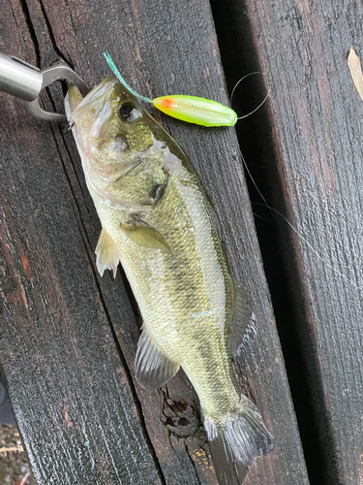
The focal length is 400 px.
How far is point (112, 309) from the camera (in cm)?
23.0
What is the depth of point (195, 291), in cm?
21.0
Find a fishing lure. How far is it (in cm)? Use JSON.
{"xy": [185, 105], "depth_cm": 22.6}
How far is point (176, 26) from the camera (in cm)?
23.5
